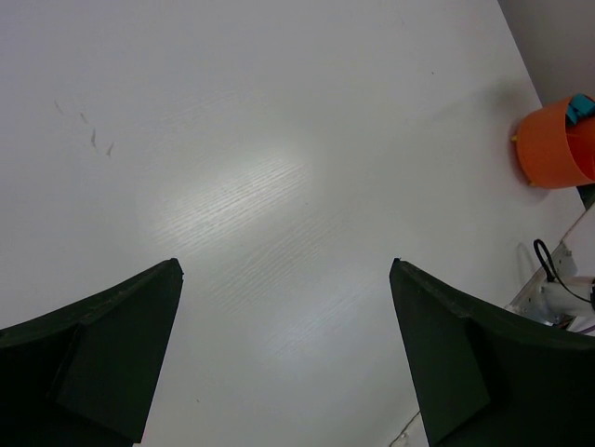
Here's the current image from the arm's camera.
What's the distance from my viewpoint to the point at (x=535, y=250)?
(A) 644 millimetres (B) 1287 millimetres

A

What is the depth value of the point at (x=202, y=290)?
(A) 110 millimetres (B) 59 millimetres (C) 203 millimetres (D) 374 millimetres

D

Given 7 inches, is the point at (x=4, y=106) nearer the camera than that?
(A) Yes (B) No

B

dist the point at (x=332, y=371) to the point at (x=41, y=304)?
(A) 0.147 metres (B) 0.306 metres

B

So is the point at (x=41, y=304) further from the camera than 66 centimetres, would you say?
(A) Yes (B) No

B

